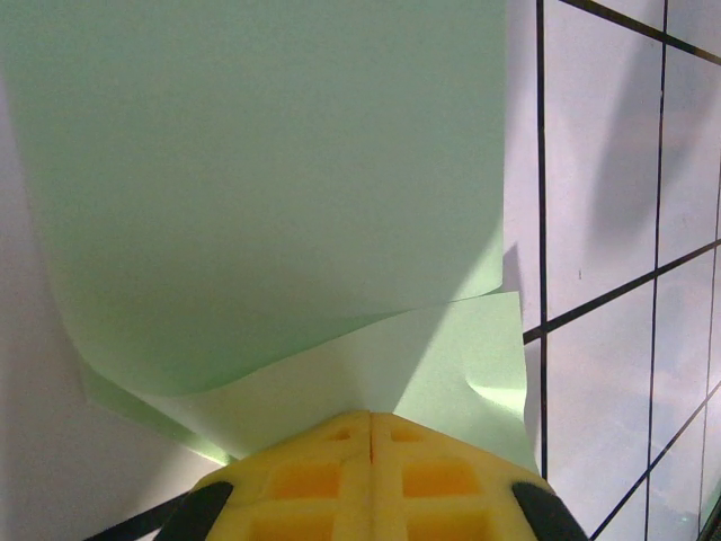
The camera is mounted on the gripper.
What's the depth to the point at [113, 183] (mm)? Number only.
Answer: 62
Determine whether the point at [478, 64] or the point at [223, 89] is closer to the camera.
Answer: point at [223, 89]
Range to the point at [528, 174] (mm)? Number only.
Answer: 128
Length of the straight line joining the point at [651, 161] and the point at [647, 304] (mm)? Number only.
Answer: 63
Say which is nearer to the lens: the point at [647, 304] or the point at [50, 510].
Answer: point at [50, 510]
